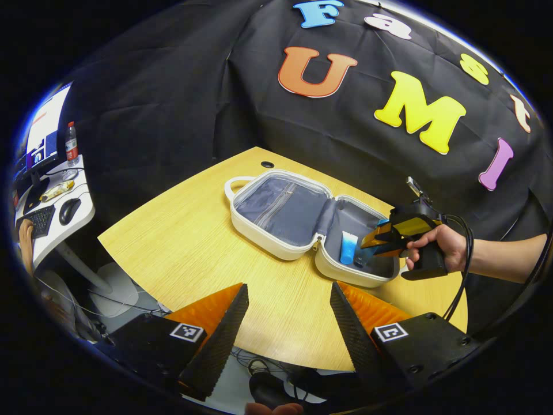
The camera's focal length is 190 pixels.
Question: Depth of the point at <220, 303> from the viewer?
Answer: 4.2 inches.

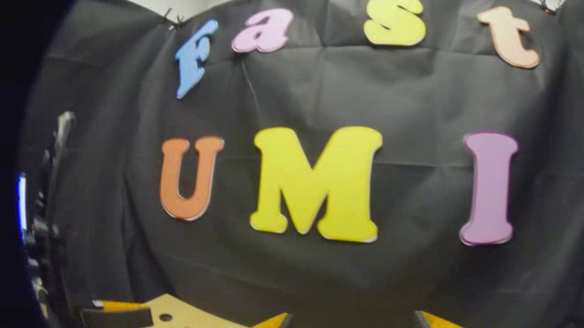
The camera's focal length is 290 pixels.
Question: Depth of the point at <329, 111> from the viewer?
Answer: 32.1 inches.

